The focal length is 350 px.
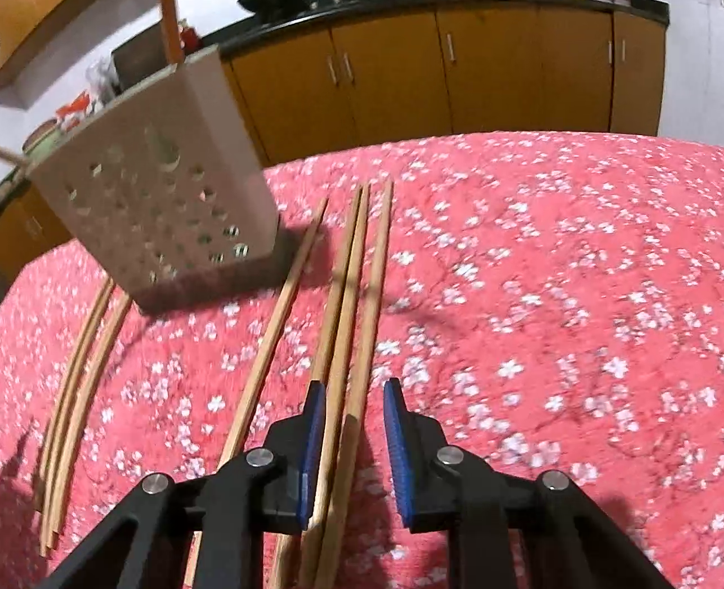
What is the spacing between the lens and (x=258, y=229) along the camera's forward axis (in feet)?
0.61

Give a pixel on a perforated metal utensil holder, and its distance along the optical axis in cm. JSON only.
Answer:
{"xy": [153, 202], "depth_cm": 15.9}

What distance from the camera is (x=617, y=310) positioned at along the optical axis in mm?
147

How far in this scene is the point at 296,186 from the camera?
0.955 feet

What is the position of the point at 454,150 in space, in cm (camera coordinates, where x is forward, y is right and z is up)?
(28.3, 8.2, 12.8)

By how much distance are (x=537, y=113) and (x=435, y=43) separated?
517 mm

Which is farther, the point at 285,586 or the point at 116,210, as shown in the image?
the point at 116,210

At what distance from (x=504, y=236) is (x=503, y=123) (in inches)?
51.56

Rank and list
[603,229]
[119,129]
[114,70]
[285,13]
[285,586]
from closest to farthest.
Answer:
1. [285,586]
2. [119,129]
3. [603,229]
4. [285,13]
5. [114,70]

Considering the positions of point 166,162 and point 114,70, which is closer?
point 166,162

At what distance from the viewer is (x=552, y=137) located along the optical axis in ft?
0.92

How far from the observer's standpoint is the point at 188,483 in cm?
7.0

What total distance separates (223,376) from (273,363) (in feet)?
0.10

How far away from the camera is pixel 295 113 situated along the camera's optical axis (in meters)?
1.17

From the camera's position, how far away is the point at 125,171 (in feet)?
0.46

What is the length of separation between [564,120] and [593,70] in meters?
0.29

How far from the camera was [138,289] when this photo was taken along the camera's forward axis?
0.21 meters

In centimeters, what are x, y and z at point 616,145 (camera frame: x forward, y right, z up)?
(25.9, 25.9, 15.3)
